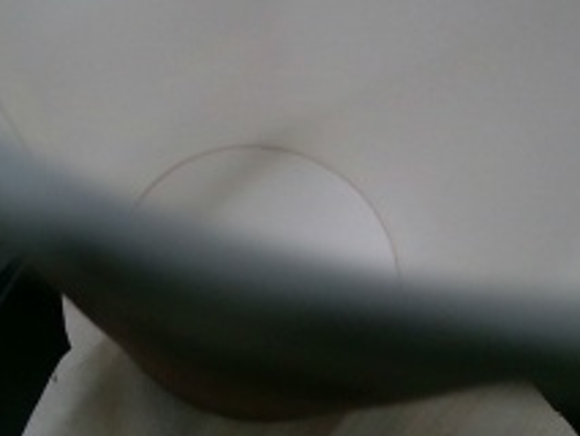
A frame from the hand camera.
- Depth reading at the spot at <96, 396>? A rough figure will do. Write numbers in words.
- Twelve centimetres
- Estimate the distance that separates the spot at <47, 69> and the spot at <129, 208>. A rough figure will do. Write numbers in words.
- Five centimetres
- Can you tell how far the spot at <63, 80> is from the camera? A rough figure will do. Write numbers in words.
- Fourteen centimetres
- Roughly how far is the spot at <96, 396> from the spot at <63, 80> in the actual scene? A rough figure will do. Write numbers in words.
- Eight centimetres
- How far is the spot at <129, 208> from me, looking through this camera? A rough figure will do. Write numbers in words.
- Twelve centimetres
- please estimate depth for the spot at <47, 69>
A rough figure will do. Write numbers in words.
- Fourteen centimetres
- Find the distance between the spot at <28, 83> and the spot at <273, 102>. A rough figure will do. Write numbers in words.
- Six centimetres
